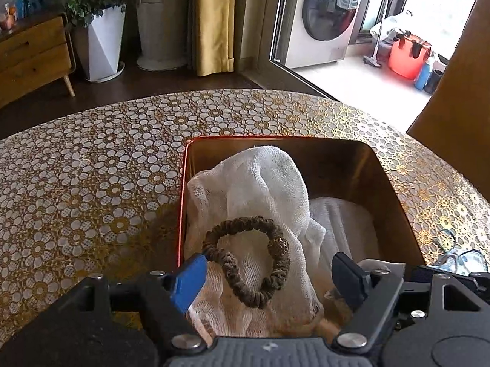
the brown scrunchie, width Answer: 5.2 cm
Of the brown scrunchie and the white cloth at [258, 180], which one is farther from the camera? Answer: the white cloth
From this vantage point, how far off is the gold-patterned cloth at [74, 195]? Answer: 25.1 cm
